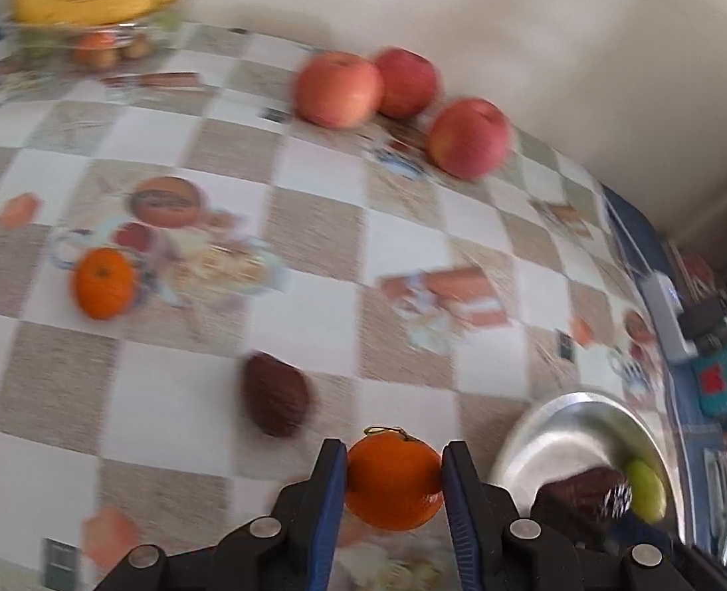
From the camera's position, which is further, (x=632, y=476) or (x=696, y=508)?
(x=696, y=508)

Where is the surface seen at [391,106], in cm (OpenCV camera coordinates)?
(2.4, -18.3, 36.2)

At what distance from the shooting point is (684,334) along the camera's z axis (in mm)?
383

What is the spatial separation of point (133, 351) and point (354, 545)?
151 millimetres

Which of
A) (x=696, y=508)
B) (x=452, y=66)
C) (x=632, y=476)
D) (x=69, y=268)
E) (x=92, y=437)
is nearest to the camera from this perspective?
(x=92, y=437)

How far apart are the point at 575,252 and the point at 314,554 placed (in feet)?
1.31

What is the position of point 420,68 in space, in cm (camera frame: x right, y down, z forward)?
(5.0, -21.8, 34.4)

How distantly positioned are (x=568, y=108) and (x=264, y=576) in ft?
1.90

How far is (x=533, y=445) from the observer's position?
24.3 centimetres

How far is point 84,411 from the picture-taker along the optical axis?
159 mm

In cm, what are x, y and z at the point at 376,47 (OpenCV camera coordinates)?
(1.0, -29.2, 41.5)

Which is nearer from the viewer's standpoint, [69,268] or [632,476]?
[69,268]

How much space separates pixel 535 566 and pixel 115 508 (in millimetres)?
176

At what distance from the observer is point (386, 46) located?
412mm

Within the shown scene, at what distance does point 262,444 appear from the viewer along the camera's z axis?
0.19m

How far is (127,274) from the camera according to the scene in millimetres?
182

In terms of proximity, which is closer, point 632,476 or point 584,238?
point 632,476

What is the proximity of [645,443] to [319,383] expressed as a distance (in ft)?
0.89

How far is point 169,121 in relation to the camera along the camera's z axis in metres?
0.27

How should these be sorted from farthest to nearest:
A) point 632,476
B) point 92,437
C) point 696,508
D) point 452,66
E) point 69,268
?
point 452,66 > point 696,508 > point 632,476 > point 69,268 > point 92,437

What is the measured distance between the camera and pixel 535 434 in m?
0.24

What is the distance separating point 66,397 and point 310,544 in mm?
164

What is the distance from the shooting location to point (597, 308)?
349 mm
